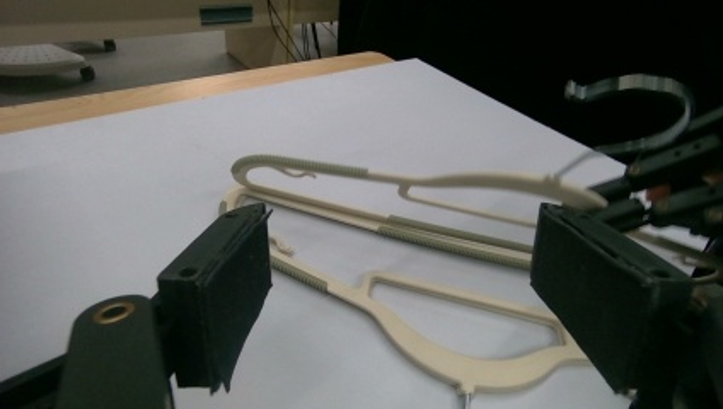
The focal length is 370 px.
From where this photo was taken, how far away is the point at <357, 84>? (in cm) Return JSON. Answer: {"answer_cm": 54.8}
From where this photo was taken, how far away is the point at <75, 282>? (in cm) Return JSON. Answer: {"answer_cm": 24.3}
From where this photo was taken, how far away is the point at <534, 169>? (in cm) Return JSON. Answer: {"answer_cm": 44.5}
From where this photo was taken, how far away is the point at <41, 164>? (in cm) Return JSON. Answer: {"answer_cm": 32.1}
